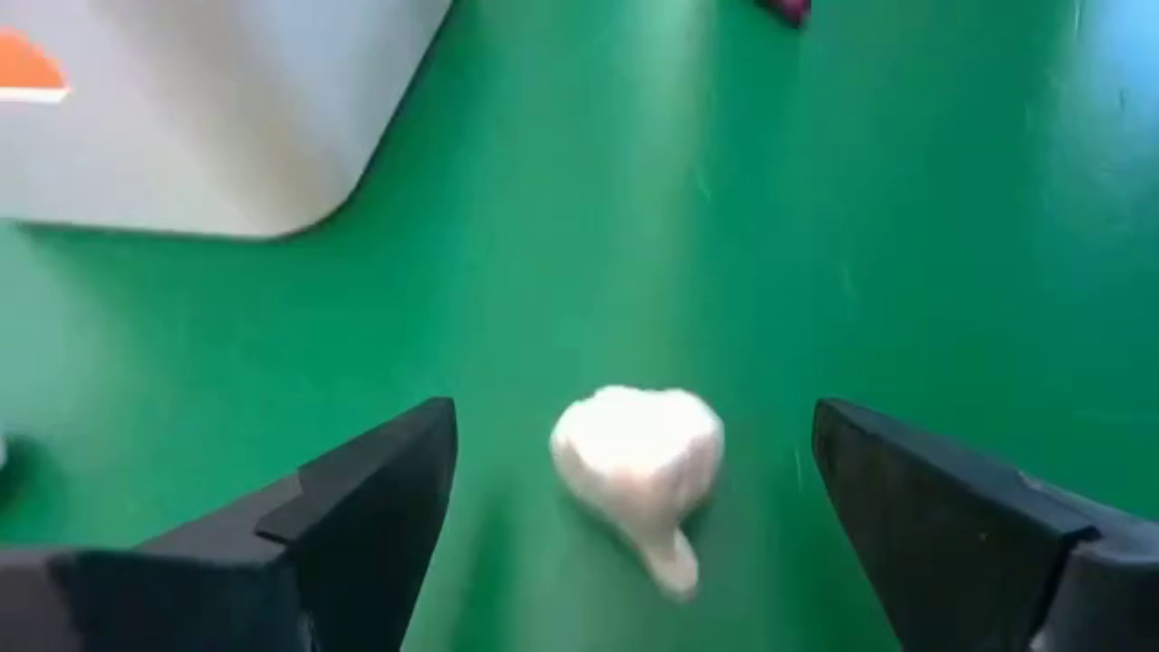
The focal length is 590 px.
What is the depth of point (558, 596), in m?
0.12
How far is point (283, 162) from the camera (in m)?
0.16
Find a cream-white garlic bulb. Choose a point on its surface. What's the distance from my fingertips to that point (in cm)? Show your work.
Where the fingertips would meet: pixel (638, 436), depth: about 11.0 cm
Cream-white garlic bulb: pixel (638, 466), depth: about 10.1 cm
Forward = object depth - fingertip depth = 10.1 - 11.0 = -0.9 cm
Right of the fingertips: about -0.1 cm
Down from the fingertips: about 0.4 cm
Distance = sqrt(forward^2 + right^2 + down^2) = sqrt((-0.9)^2 + (-0.1)^2 + 0.4^2) = 1.0 cm
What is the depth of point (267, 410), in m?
0.14
